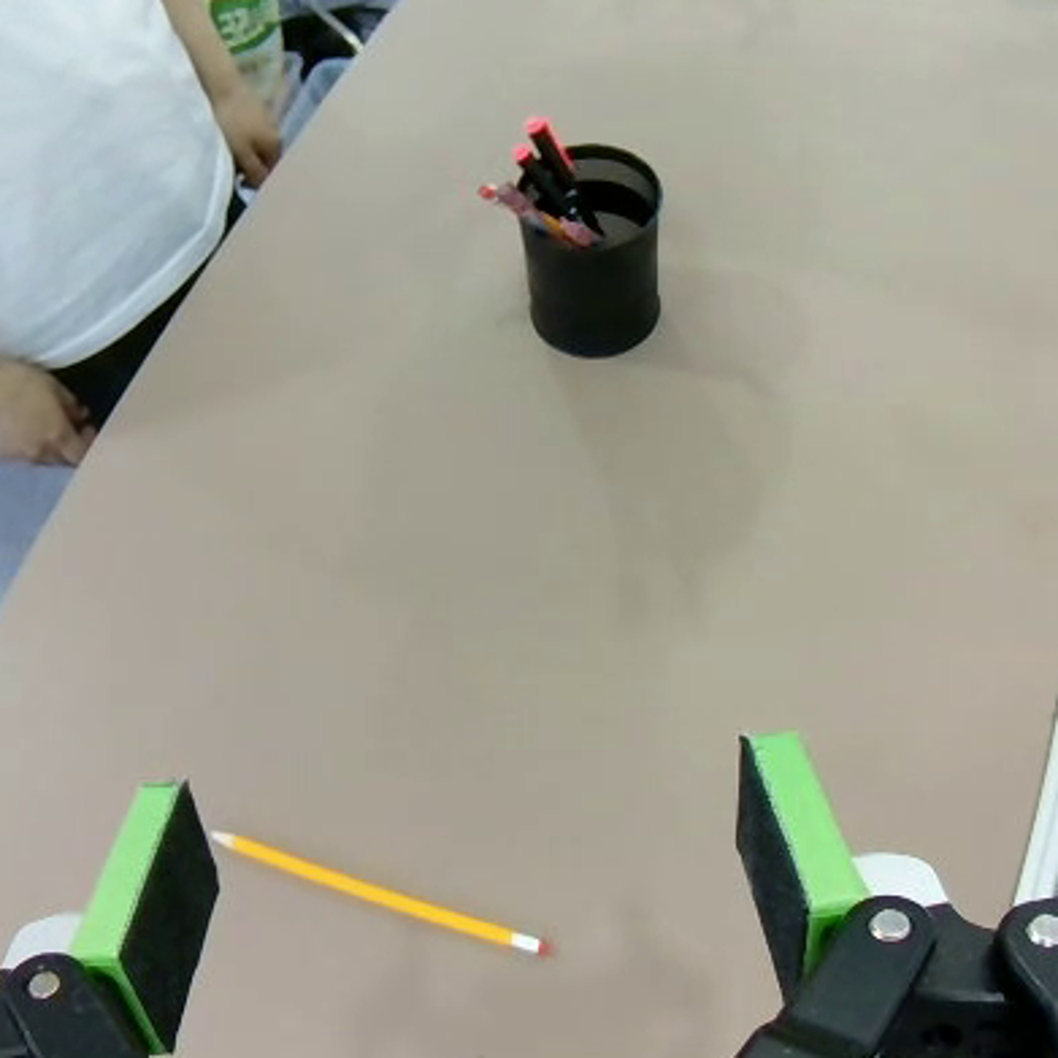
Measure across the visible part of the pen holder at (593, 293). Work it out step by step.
Actual size ~ 12.5 cm
Edge pixels: (587, 356), (592, 147)
Size in the image = sqrt((592 - 587)**2 + (356 - 147)**2) = 209 px
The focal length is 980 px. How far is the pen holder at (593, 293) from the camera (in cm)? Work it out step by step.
Distance from the camera = focal length * actual size / size in the image = 980 * 12.5 / 209 = 58.6 cm
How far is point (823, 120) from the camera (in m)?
0.659
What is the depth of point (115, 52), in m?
0.672
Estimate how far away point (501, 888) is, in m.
0.459
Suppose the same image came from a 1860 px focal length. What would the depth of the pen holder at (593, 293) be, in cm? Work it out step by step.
Distance from the camera = focal length * actual size / size in the image = 1860 * 12.5 / 209 = 111.2 cm
